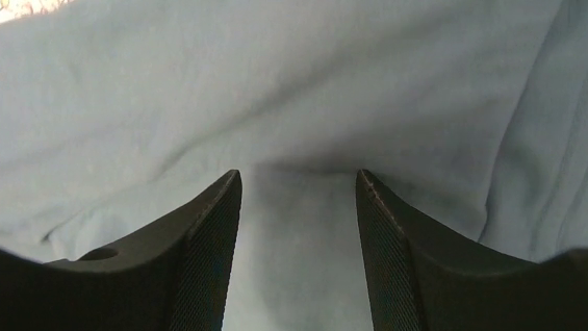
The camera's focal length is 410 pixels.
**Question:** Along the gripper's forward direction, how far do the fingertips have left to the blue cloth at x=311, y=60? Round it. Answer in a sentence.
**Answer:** Along where the gripper points, the separation between its tips and the blue cloth at x=311, y=60 is 0.04 m.

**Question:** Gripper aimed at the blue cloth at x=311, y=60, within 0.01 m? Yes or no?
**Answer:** No.

